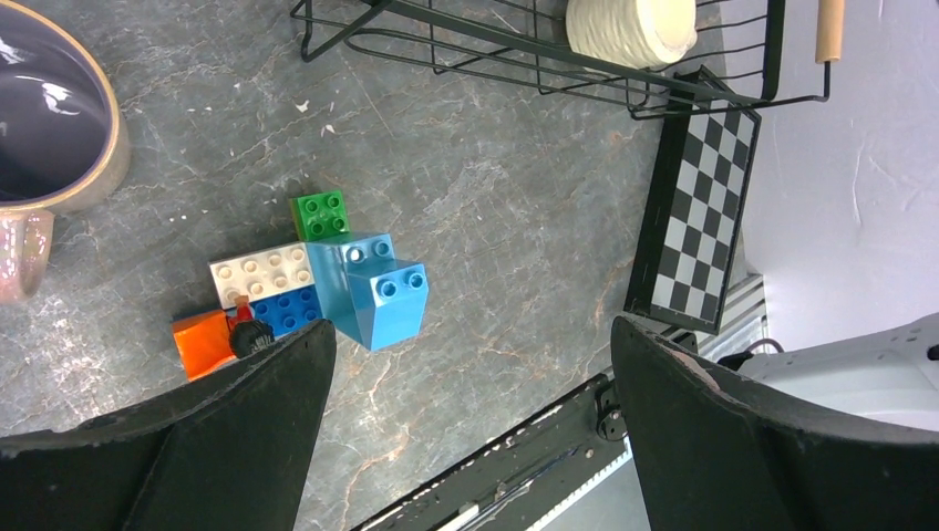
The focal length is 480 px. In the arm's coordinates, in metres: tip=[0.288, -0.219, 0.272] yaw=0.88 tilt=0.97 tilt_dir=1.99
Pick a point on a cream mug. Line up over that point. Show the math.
Cream mug: pixel (63, 129)
Spot straight below the gripper: (296, 280)
Error right in the picture ≈ -0.128 m
Error up in the picture ≈ 0.097 m
Picture right, in the arm's axes = (cos(yaw), sin(yaw)) = (cos(0.88), sin(0.88)) = (0.637, 0.771)
Picture up, in the arm's axes = (-sin(yaw), cos(yaw)) = (-0.771, 0.637)
Move = error right × picture right + error up × picture up = -0.128 × (0.637, 0.771) + 0.097 × (-0.771, 0.637) = (-0.156, -0.037) m
Goal = tip + move = (0.288, -0.219) + (-0.156, -0.037) = (0.132, -0.256) m
Length of the move = √((-0.156)² + (-0.037)²) = 0.160 m
Lined up to begin with (within 0.02 m)? 0.160 ≥ 0.02, so no
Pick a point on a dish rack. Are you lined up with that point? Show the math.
Dish rack: pixel (494, 39)
Spot straight below the gripper: (296, 280)
Error right in the picture ≈ 0.090 m
Error up in the picture ≈ 0.148 m
Picture right, in the arm's axes = (cos(yaw), sin(yaw)) = (cos(0.88), sin(0.88)) = (0.637, 0.771)
Picture up, in the arm's axes = (-sin(yaw), cos(yaw)) = (-0.771, 0.637)
Move = error right × picture right + error up × picture up = 0.090 × (0.637, 0.771) + 0.148 × (-0.771, 0.637) = (-0.057, 0.164) m
Goal = tip + move = (0.288, -0.219) + (-0.057, 0.164) = (0.231, -0.055) m
Length of the move = √((-0.057)² + 0.164²) = 0.174 m
Lined up (within 0.02 m)? 0.174 ≥ 0.02, so no
